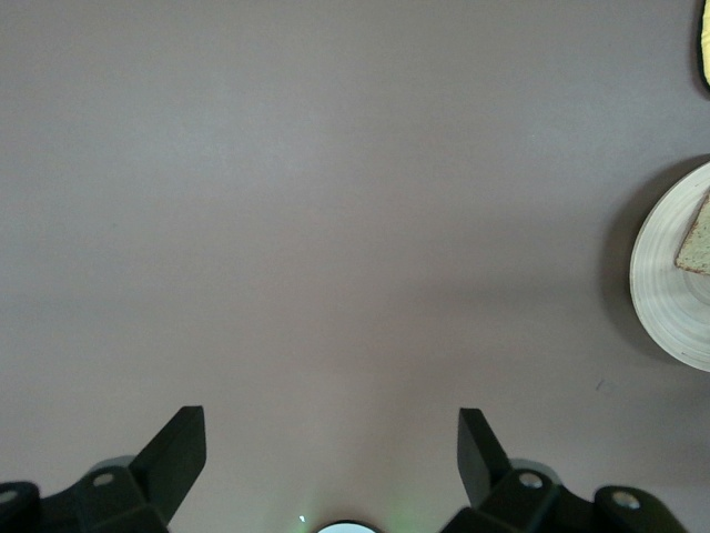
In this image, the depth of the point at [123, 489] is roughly 10.0cm.
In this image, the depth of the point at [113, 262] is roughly 63.4cm.
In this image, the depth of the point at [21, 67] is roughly 58.0cm.
